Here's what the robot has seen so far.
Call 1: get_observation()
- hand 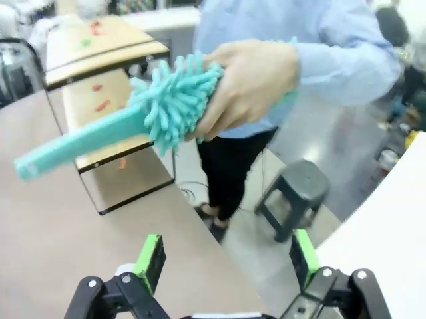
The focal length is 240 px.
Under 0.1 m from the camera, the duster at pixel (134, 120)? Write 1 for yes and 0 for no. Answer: 0
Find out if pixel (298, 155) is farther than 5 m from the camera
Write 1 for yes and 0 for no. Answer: 0
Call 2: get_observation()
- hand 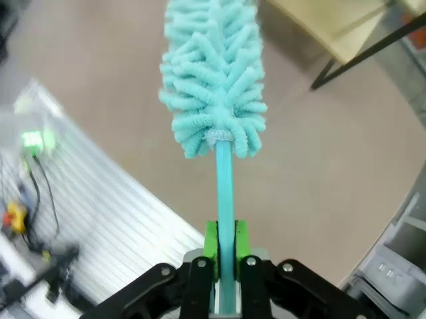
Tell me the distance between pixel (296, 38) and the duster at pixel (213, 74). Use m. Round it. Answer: About 0.47 m apart.
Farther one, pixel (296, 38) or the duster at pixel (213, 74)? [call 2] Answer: The more distant is pixel (296, 38).
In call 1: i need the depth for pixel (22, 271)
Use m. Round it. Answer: It's roughly 0.39 m from the lens.
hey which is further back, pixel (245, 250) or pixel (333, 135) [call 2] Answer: Pixel (333, 135) lies farther out.
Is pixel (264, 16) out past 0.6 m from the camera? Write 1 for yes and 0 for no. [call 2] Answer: 0
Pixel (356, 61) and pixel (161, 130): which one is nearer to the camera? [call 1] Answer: Going with pixel (161, 130).
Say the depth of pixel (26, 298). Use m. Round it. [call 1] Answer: It's about 0.35 m away.
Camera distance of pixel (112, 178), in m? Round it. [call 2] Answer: Maybe 0.64 m.
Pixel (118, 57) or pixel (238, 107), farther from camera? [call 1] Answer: Pixel (118, 57), I'd say.
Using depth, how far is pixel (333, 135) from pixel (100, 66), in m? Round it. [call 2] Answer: 0.55 m
